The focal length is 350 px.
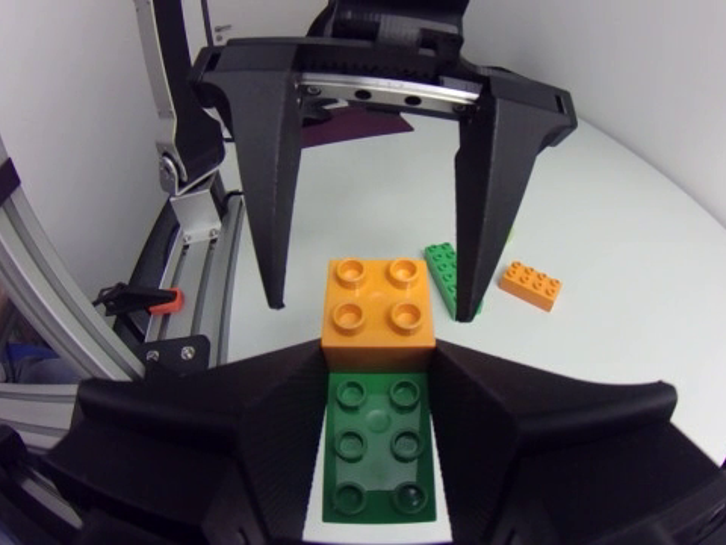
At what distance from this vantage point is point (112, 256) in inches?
57.10

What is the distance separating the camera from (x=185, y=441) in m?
0.040

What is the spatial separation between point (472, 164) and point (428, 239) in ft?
1.034

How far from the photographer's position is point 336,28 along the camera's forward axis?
0.100 metres

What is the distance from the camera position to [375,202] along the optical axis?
50.1 cm

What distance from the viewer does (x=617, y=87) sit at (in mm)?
596

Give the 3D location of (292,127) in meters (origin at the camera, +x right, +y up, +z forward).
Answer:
(-0.024, 0.048, 0.108)

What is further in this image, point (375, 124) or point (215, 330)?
point (375, 124)

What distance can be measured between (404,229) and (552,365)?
253 mm

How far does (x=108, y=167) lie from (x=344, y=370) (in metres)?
1.931

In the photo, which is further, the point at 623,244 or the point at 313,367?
the point at 623,244

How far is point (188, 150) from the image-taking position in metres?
0.350

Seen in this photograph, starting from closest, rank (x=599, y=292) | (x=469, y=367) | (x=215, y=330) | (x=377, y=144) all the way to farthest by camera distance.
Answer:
(x=469, y=367) → (x=215, y=330) → (x=599, y=292) → (x=377, y=144)

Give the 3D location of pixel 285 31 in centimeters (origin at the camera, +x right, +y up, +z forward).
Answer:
(-62.2, 180.7, 209.3)

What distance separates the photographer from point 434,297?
1.172 feet

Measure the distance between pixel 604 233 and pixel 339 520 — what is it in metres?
0.497

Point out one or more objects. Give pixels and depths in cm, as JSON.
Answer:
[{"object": "dark green brick", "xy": [383, 445], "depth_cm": 9.2}, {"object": "small orange brick", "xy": [533, 283], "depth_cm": 33.0}]

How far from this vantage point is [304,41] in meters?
0.101
